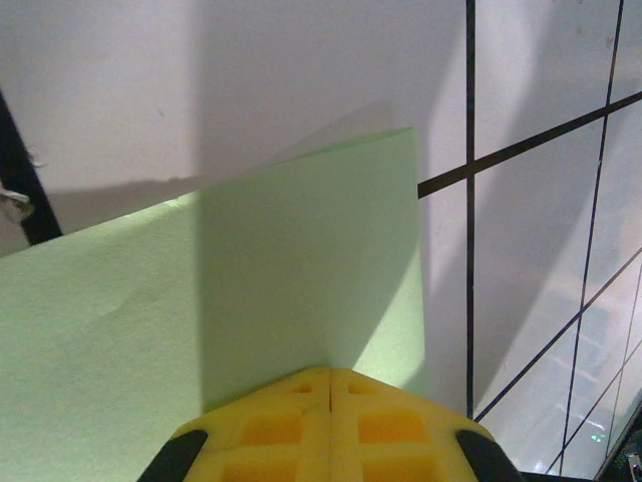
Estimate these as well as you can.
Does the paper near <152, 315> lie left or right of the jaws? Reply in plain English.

Relative to the end effector, the paper near <152, 315> falls on the left.

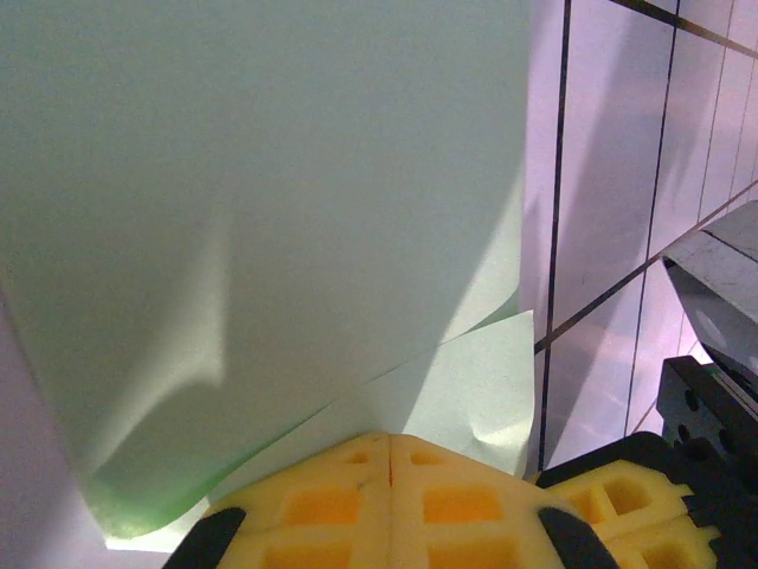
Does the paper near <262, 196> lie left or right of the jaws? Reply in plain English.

Relative to the end effector, the paper near <262, 196> falls on the left.

